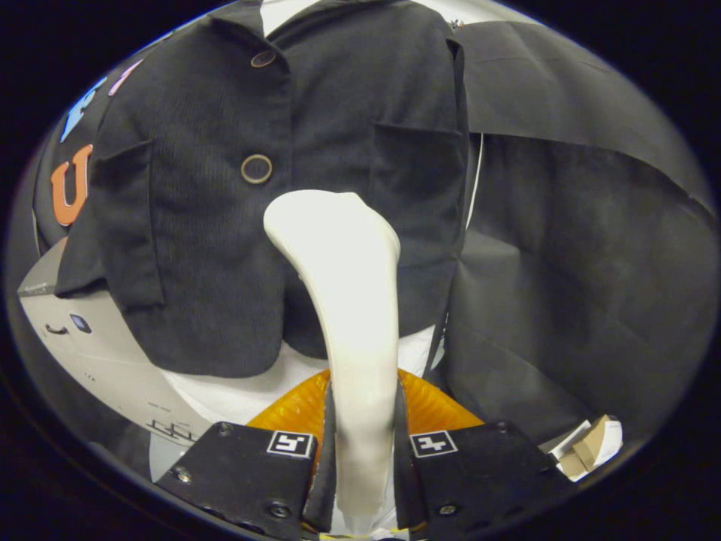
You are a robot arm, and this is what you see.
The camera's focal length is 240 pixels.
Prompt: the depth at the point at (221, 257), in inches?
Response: 5.8in

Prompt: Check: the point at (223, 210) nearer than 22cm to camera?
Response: yes

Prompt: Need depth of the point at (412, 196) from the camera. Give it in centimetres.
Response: 18.5cm

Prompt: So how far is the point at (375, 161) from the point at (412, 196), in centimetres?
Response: 4.5cm

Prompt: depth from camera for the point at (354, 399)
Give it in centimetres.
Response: 10.1cm

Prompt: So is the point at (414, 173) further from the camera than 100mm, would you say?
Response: yes

